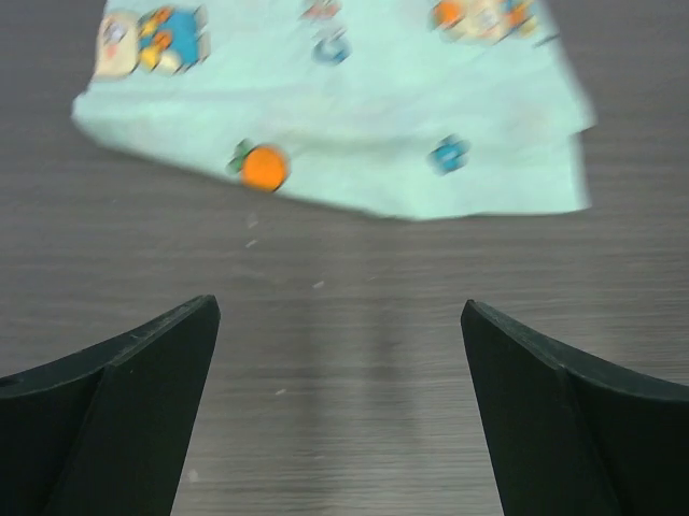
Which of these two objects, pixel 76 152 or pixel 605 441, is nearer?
pixel 605 441

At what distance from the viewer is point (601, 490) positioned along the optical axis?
7.2 centimetres

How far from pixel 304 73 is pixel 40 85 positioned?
8.24 inches

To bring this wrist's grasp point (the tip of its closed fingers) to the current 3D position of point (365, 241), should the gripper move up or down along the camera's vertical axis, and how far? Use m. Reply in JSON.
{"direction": "up", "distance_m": 0.030}

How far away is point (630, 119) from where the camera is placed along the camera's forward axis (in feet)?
1.103

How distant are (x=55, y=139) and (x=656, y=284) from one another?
452mm

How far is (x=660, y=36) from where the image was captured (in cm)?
36.4

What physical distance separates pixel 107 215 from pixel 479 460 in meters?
0.298

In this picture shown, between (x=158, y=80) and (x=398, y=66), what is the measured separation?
0.188m

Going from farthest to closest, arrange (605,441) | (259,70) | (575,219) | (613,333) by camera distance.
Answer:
(259,70) → (575,219) → (613,333) → (605,441)

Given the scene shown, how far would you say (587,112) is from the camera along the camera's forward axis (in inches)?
13.26

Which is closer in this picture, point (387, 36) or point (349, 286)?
point (349, 286)

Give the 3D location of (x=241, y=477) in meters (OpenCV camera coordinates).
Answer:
(-0.061, 0.130, 0.249)

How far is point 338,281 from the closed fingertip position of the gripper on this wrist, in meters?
0.139

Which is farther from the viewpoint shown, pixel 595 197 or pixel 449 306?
pixel 595 197

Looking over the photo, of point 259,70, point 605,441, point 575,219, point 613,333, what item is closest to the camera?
point 605,441

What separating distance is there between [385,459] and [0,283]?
0.916 ft

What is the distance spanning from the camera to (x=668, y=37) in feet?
1.194

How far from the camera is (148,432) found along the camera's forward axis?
0.319 feet

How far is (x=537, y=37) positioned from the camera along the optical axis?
0.354 m

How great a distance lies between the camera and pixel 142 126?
29.5cm

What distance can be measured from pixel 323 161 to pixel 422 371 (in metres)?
0.160

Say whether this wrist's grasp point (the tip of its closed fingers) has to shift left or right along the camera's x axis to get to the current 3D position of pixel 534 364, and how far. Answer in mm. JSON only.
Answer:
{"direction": "right", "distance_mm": 44}

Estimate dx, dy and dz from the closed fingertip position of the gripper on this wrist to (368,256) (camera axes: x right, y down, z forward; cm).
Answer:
(1.9, -1.9, 14.5)

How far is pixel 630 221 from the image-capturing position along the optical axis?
1.010 ft

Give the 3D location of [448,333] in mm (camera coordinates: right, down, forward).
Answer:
(69, 49, 279)

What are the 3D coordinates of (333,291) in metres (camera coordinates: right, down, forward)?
(-0.008, 0.022, 0.286)
